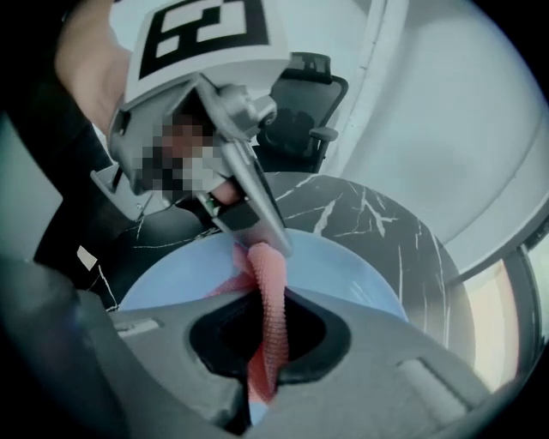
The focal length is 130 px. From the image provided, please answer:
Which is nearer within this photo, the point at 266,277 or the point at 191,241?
the point at 266,277

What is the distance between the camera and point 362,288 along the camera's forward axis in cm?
10.5

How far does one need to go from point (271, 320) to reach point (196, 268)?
0.245 ft

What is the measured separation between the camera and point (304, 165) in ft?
2.680

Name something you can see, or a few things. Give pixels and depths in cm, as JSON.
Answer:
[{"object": "pink cloth", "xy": [264, 275], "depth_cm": 7.6}]

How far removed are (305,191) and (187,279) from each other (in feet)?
0.658

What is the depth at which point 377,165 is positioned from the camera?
0.606 metres

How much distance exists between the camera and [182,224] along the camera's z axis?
0.468ft

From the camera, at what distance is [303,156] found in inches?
31.24

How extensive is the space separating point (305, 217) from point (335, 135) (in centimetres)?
45.4

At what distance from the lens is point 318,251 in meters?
0.117

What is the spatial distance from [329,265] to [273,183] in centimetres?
15.4

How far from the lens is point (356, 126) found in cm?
45.9

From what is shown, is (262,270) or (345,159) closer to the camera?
(262,270)

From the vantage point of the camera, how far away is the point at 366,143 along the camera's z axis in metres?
0.594

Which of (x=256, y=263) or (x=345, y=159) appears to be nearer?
(x=256, y=263)

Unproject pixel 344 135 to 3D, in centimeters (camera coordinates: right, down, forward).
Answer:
(34.2, -41.0, 52.5)

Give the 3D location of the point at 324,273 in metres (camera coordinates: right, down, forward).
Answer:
(0.049, 0.053, 0.117)
